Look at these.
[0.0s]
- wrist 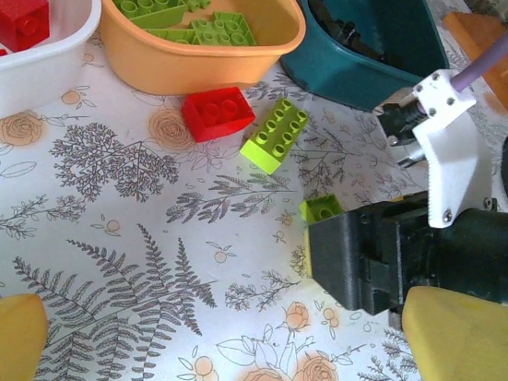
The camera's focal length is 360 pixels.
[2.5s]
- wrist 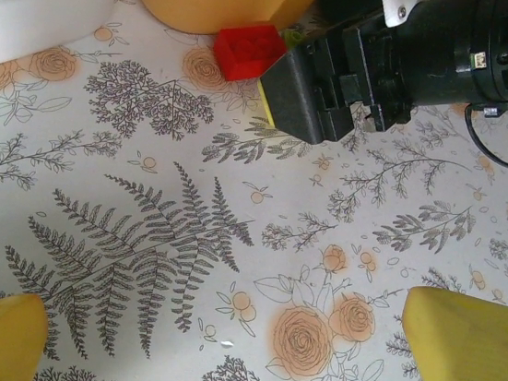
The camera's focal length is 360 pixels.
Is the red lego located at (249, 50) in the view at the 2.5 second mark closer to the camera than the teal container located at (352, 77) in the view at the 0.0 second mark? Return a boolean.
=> true
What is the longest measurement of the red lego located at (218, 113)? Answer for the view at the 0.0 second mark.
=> 0.053 m
